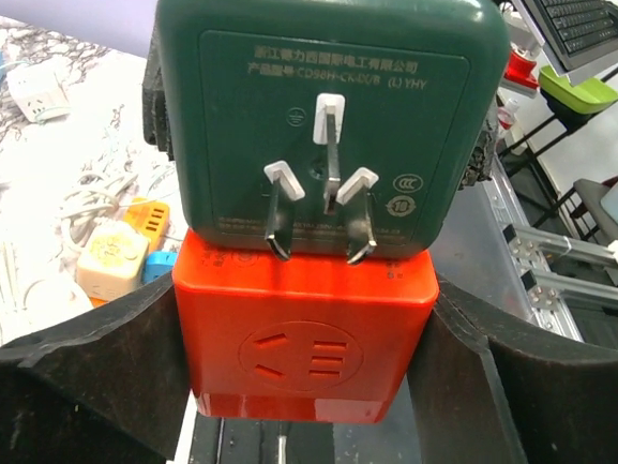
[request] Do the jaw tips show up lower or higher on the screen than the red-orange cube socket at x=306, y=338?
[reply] Higher.
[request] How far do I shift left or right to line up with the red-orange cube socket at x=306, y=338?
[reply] 0.3 centimeters right.
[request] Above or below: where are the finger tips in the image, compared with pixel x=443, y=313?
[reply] Above.
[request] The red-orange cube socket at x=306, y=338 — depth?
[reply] 9.6 centimeters.
